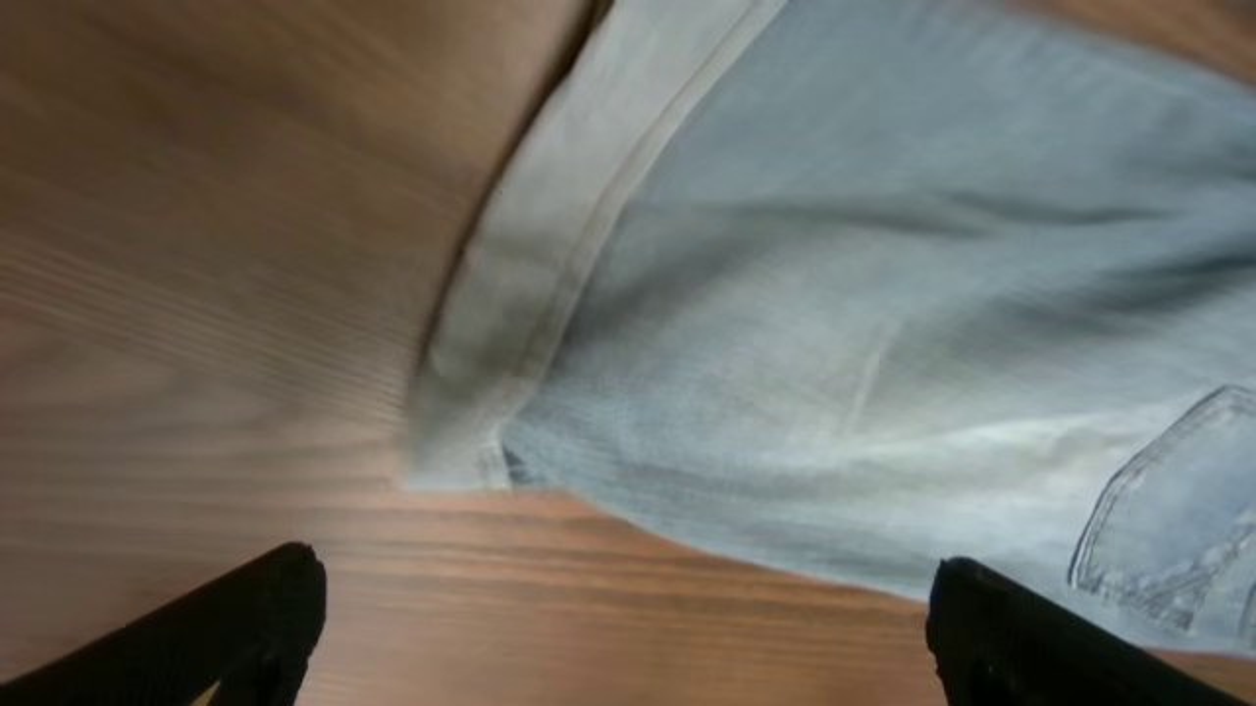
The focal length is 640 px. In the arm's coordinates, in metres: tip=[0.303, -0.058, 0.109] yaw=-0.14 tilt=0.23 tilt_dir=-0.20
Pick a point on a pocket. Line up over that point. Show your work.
Pocket: at (1170, 528)
Spot straight below the gripper: (540, 293)
Gap right in the image ≈ 0.320 m
Gap up in the image ≈ -0.155 m
Image right, in the arm's axes = (cos(yaw), sin(yaw)) = (cos(-0.14), sin(-0.14)) = (0.990, -0.140)
Image up, in the arm's axes = (-sin(yaw), cos(yaw)) = (0.140, 0.990)
Move = gap right × image right + gap up × image up = 0.320 × (0.990, -0.140) + (-0.155) × (0.140, 0.990) = (0.295, -0.198) m
New position = tip + move = (0.303, -0.058) + (0.295, -0.198) = (0.598, -0.256) m
Length of the move = √(0.295² + (-0.198)²) = 0.355 m
Lined up before moving (within 0.02 m)? 0.355 ≥ 0.02, so no
